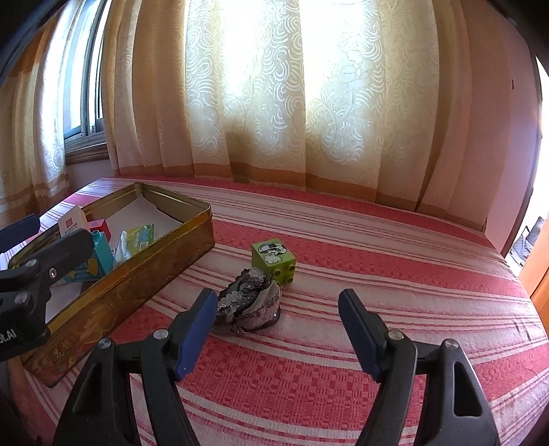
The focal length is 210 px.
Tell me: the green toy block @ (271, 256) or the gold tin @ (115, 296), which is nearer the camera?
The gold tin
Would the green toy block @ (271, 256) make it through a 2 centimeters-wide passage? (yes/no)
No
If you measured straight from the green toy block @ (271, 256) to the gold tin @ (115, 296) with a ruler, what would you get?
~15.2 centimeters
